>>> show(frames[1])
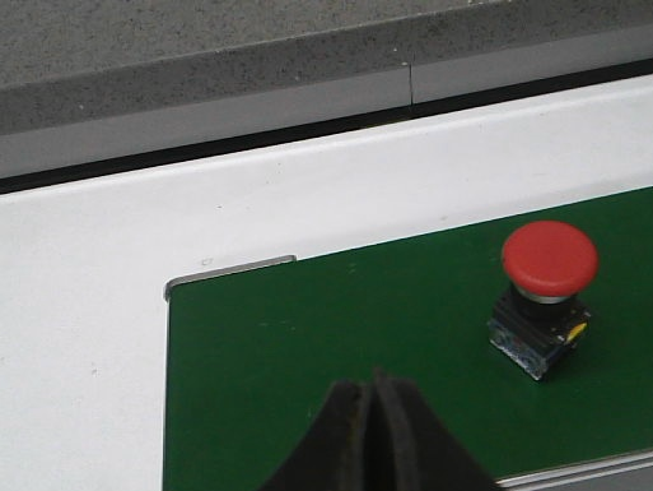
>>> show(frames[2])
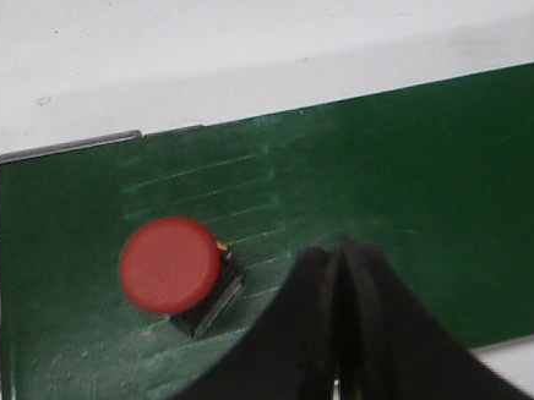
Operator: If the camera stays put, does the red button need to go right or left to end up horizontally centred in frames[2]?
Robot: right
